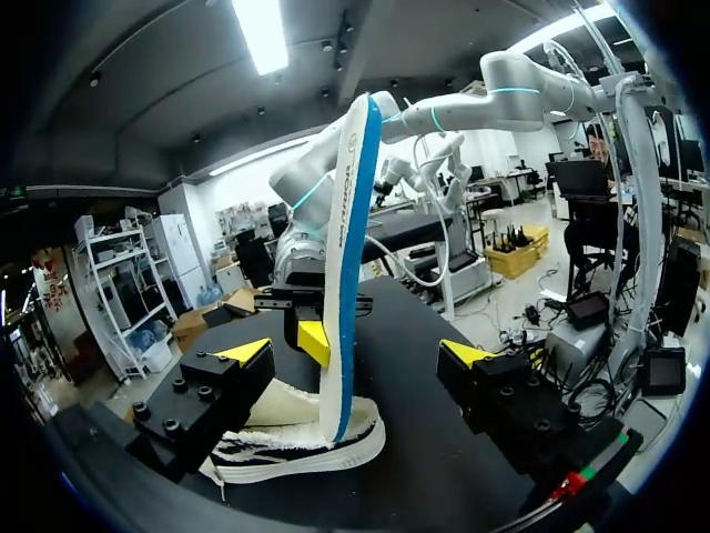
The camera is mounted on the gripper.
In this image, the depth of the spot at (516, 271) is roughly 180.1 centimeters.
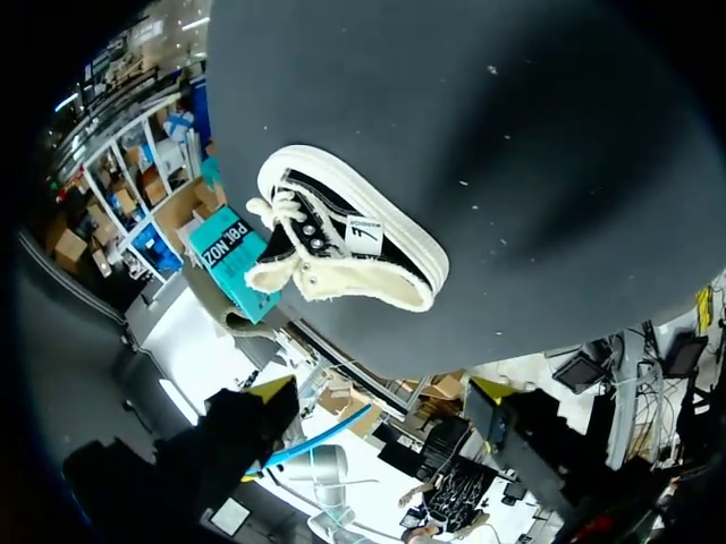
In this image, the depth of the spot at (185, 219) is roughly 167.7 centimeters.
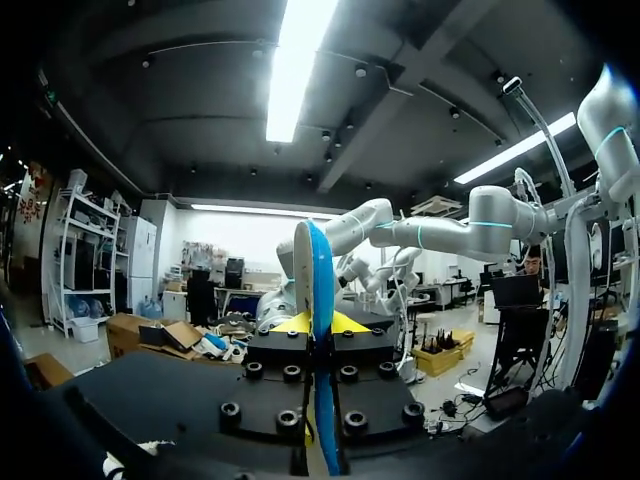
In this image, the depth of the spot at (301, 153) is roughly 372.9 centimeters.
